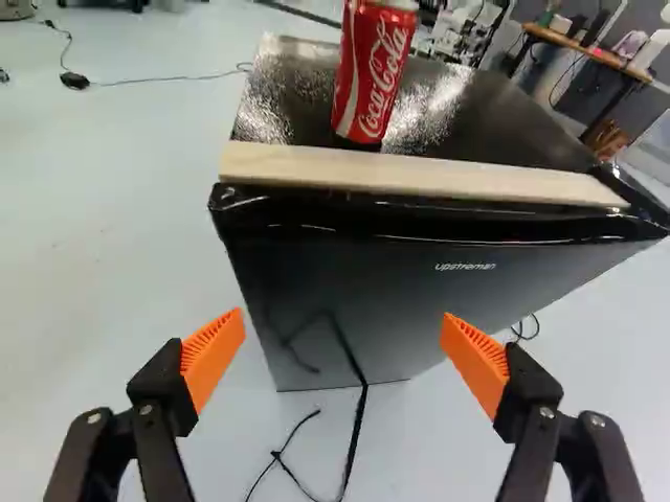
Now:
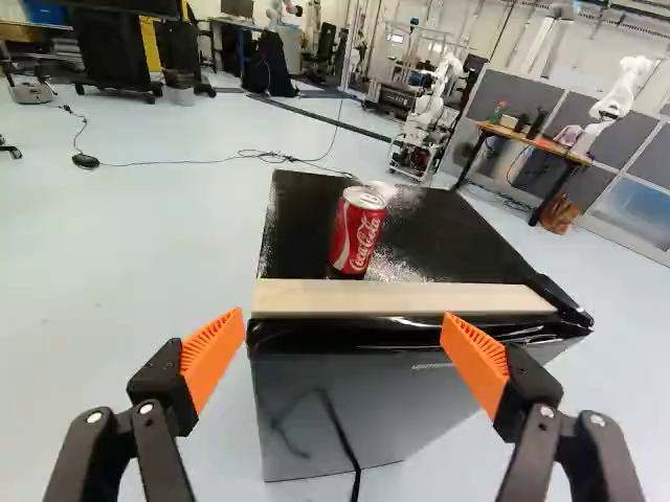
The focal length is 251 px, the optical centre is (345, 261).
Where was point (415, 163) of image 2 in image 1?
hidden
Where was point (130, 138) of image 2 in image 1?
[118, 53]
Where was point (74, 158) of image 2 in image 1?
[63, 77]
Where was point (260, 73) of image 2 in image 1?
out of view
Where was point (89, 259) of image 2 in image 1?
[89, 184]
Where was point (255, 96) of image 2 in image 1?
[254, 0]
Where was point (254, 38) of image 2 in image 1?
out of view
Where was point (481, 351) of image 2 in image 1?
on the gripper
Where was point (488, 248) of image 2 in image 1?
[540, 134]
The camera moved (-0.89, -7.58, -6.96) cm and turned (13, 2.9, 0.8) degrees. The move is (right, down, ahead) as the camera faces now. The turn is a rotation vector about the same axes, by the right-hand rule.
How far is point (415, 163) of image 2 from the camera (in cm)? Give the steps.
Match in image 1: hidden, so can't triangulate
Depth ~ 288.6 cm
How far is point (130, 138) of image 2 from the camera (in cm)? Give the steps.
Match in image 1: (118, 53)
Lens distortion: too large to triangulate
Depth ~ 233.9 cm
